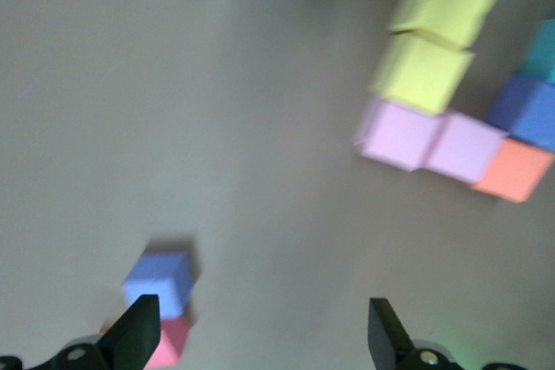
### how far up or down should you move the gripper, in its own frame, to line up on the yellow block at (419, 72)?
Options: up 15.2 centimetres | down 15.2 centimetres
up 15.2 centimetres

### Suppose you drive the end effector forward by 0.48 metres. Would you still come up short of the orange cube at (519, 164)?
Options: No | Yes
No

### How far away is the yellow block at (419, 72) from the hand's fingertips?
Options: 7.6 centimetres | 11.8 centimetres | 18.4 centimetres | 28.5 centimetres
28.5 centimetres

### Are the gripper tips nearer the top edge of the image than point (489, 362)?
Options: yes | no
yes

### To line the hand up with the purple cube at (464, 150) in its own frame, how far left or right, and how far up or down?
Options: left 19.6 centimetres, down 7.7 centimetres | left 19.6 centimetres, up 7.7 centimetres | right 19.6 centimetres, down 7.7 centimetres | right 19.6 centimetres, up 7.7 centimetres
right 19.6 centimetres, up 7.7 centimetres

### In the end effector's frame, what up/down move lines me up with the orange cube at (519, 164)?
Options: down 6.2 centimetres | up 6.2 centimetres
up 6.2 centimetres

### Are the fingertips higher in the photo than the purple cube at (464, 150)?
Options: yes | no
no

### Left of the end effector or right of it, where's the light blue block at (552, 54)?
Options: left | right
right

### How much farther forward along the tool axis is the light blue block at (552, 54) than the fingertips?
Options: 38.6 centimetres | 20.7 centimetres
20.7 centimetres

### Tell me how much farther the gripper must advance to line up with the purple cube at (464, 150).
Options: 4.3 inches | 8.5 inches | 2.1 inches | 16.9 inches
8.5 inches

